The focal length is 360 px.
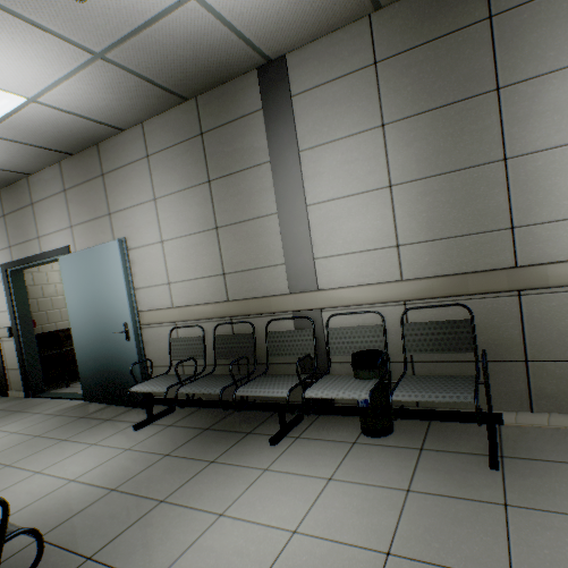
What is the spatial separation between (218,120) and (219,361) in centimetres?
250

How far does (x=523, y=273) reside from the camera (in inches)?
98.3

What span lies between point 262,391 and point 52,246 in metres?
4.16

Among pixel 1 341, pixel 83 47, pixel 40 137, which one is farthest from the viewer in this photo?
pixel 1 341

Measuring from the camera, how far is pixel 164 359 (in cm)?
442

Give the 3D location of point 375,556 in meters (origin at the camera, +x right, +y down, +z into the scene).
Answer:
(0.43, 1.27, 1.63)

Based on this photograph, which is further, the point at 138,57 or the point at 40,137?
the point at 40,137

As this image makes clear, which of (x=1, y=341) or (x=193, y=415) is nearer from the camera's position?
(x=193, y=415)

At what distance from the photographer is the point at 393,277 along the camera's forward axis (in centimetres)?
300

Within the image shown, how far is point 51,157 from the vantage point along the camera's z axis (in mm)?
4833

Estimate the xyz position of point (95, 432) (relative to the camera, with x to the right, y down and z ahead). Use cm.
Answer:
(-199, 159, 389)

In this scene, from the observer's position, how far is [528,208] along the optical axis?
8.19 feet

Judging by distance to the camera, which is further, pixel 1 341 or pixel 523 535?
pixel 1 341

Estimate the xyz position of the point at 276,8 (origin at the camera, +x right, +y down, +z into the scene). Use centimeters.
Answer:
(-5, -200, 272)

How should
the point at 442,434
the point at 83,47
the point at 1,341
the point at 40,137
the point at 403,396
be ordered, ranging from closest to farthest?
the point at 403,396 < the point at 442,434 < the point at 83,47 < the point at 40,137 < the point at 1,341

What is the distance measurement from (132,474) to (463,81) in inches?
152

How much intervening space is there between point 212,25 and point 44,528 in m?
3.65

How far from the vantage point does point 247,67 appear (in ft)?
11.2

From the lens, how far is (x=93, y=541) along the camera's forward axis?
209 centimetres

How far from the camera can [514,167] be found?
252 cm

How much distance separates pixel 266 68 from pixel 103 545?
378 centimetres

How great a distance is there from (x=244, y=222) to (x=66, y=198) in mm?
2932

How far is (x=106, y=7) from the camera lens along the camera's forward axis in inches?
99.7
